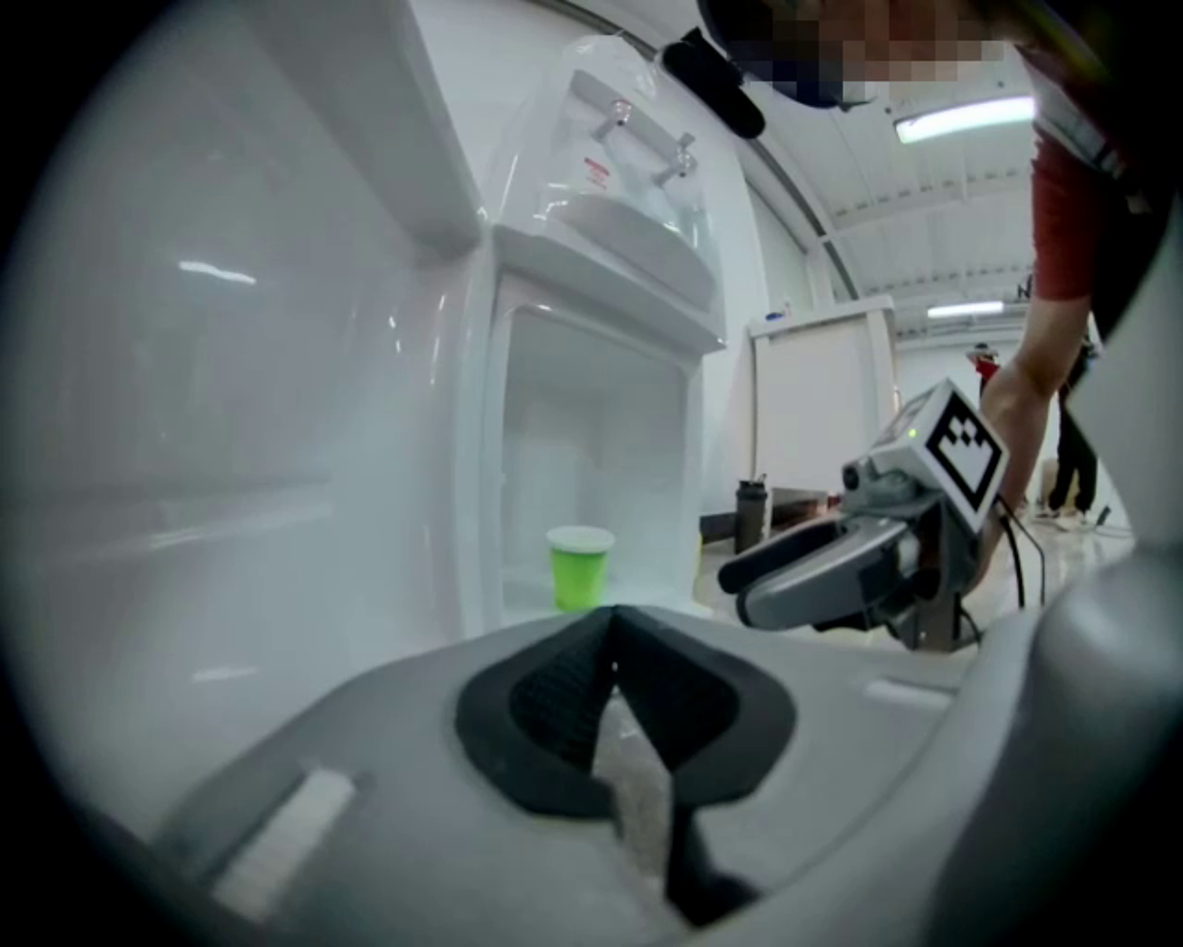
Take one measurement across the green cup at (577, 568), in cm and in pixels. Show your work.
True size: about 5.3 cm
Edge pixels: (551, 568), (605, 568)
Size in the image = 605 - 551 = 54 px
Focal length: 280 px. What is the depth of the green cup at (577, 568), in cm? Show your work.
Depth = focal length * true size / size in the image = 280 * 5.3 / 54 = 27.5 cm
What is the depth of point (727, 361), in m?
0.817
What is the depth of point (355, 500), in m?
0.096
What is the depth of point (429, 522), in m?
0.129
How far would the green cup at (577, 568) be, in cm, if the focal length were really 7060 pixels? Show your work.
Depth = focal length * true size / size in the image = 7060 * 5.3 / 54 = 692.9 cm
